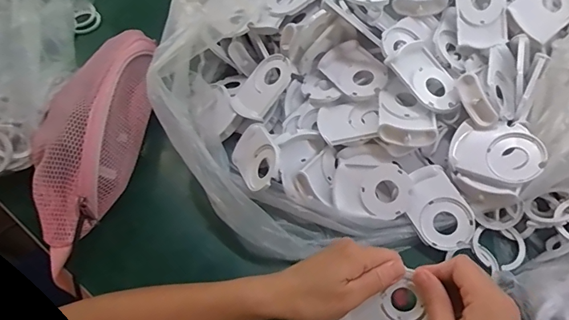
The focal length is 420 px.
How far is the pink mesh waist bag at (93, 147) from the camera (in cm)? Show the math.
Endpoints: (151, 38), (51, 275)
Actual span ≈ 29.7 cm
Apparent span = √((151 − 51)² + (275 − 38)²) = 257 px
Distance = focal length × actual span ÷ apparent span = 420 × 29.7 ÷ 257 = 48.5 cm
